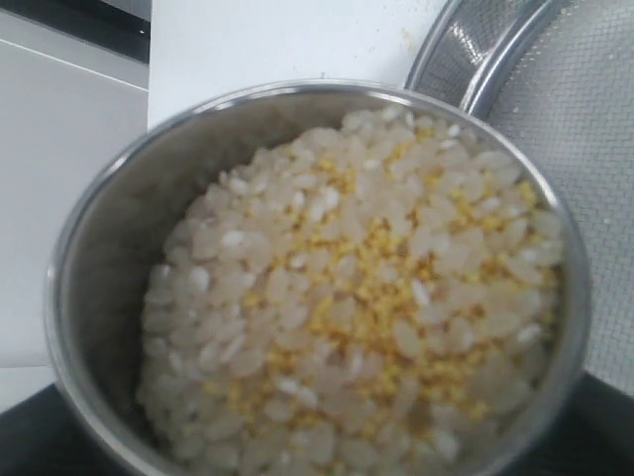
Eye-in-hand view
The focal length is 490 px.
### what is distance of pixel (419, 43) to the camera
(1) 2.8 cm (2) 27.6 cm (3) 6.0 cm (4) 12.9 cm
(2) 27.6 cm

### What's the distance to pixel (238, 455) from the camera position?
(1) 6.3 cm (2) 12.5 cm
(1) 6.3 cm

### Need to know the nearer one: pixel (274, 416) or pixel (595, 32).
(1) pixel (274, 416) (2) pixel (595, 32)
(1) pixel (274, 416)

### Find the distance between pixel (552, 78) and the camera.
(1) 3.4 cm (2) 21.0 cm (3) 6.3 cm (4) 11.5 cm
(2) 21.0 cm

